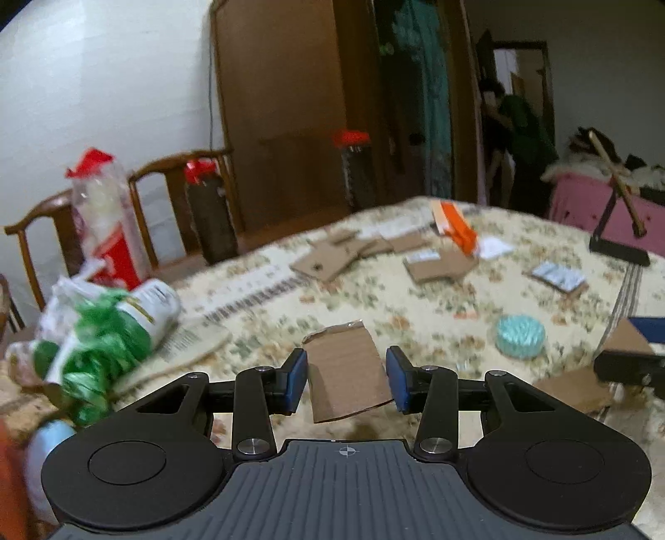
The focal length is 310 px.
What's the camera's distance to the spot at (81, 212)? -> Looks like 0.355 m.
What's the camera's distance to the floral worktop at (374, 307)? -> Looks like 0.317 m.
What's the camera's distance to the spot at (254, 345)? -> Looks like 0.280 m.
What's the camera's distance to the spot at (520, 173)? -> Looks like 1.981 m.
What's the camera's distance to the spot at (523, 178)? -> Looks like 1.955 m.
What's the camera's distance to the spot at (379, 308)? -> Looks like 0.314 m.
